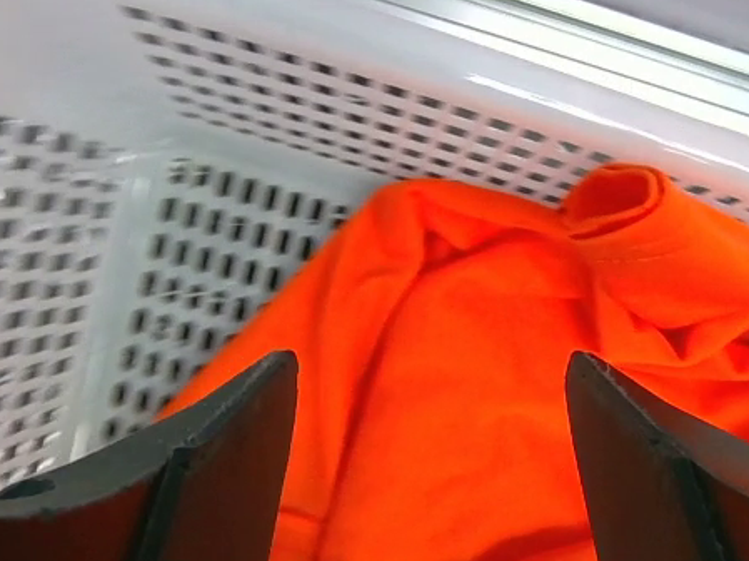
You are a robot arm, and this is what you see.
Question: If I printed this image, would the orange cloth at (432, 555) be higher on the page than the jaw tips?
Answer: no

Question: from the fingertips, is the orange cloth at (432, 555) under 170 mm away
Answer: yes

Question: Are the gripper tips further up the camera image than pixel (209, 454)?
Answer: yes

